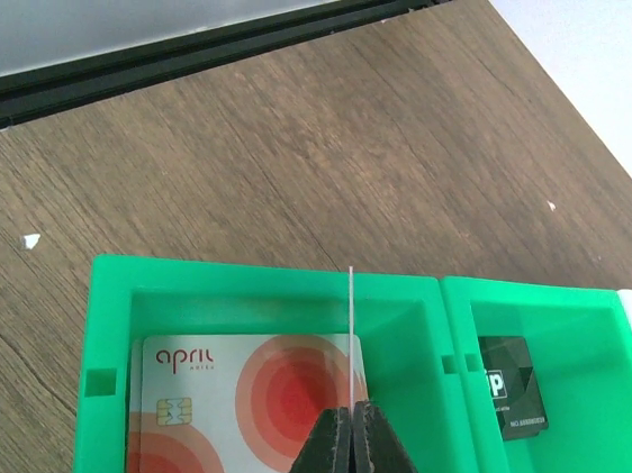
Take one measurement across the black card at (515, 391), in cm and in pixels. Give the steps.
Physical size ≈ 5.5 cm
Opposite edges: (501, 338), (527, 436)
Size in the image = √((527 - 501)² + (436 - 338)²) = 101 px
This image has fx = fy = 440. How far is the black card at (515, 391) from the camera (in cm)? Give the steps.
Depth = focal length · physical size / size in the image = 440 · 5.5 / 101 = 24.0 cm
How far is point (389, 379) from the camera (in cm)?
18.2
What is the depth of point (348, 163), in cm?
28.5
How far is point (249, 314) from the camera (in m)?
0.153
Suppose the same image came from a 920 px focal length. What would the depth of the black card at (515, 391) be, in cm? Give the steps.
Depth = focal length · physical size / size in the image = 920 · 5.5 / 101 = 50.1 cm
